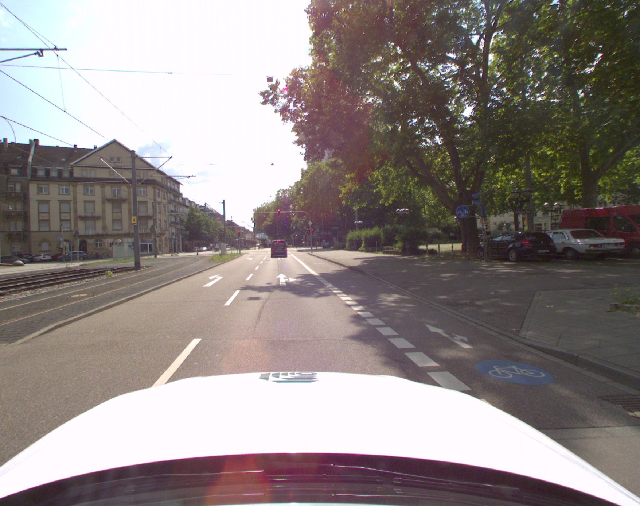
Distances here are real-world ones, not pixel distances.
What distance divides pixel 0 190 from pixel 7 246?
1026 centimetres

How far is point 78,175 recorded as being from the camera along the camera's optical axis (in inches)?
2565

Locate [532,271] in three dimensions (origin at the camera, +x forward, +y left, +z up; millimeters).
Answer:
(13397, -7371, -618)

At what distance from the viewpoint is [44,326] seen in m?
5.83

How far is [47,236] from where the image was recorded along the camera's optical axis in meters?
62.5

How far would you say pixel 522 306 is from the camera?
754 cm

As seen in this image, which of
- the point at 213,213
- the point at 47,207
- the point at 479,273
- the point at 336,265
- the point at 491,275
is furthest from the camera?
the point at 47,207

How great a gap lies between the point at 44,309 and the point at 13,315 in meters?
0.63

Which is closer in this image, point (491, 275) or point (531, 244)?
point (491, 275)

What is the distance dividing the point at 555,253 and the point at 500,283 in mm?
8244

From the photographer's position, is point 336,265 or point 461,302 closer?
point 461,302

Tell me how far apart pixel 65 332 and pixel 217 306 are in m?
3.12

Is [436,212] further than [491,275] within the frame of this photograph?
Yes

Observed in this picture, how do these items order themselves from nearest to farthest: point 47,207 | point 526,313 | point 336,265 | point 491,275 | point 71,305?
point 526,313, point 71,305, point 491,275, point 336,265, point 47,207

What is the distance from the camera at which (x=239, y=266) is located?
926 inches

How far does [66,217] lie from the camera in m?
64.1

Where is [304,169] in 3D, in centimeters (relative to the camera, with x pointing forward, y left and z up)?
(7047, 363, 1650)

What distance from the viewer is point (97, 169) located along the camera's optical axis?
66880mm

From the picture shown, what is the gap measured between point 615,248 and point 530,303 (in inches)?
480

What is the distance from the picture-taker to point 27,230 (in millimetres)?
60809

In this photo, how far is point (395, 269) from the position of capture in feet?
57.1

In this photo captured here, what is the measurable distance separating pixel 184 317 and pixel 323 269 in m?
13.2

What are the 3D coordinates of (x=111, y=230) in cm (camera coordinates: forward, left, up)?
(6814, 4295, 446)
